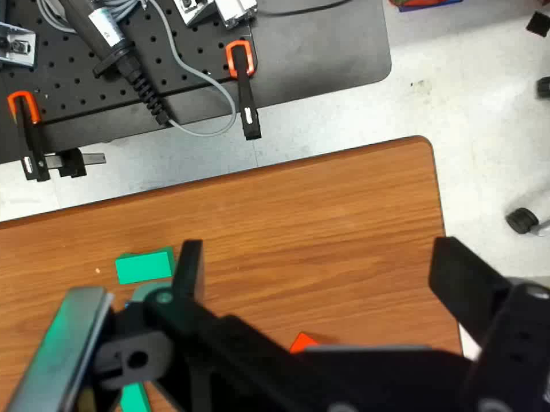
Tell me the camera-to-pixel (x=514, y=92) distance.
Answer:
1.204 m
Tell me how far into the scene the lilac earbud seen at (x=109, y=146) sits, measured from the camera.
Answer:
Not in the image
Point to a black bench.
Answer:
(x=317, y=51)
